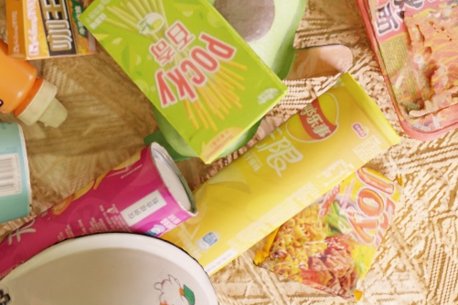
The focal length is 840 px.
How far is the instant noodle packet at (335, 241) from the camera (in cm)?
75.7
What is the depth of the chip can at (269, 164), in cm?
70.7
